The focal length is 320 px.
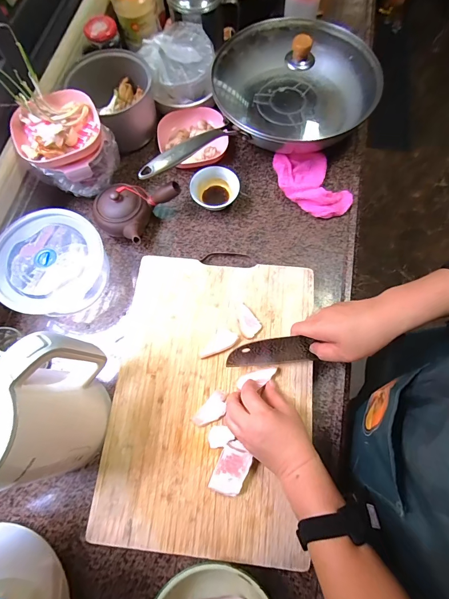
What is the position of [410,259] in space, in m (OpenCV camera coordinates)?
(0.849, -0.185, 1.451)

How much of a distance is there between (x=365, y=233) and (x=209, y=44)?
1107 mm

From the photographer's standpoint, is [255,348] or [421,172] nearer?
[255,348]

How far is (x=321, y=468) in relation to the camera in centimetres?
39.8

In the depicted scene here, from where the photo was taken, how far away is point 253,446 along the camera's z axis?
42.9 centimetres

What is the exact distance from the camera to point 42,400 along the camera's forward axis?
1.424ft

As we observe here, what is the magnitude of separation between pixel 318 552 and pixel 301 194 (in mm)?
537

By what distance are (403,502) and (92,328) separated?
1.652 ft

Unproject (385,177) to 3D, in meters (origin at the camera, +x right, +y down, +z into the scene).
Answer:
(0.804, -0.611, 1.580)

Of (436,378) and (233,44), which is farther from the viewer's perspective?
(233,44)

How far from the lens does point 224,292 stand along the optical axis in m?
0.561

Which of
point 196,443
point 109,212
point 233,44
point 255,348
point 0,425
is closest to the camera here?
point 0,425

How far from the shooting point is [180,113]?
67.6 cm

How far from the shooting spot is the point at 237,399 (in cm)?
46.6

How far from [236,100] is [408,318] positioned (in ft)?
2.144

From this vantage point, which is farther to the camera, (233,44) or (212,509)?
(233,44)

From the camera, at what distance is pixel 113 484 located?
47.3 centimetres

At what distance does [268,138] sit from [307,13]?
49.2 cm

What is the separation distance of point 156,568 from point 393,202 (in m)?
1.666

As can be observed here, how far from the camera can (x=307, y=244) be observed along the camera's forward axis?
1.993ft

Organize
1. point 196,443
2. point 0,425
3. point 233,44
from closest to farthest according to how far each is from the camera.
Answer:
point 0,425, point 196,443, point 233,44

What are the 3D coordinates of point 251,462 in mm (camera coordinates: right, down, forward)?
(38, 230, 458)

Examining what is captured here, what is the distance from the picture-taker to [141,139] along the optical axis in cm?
68.3
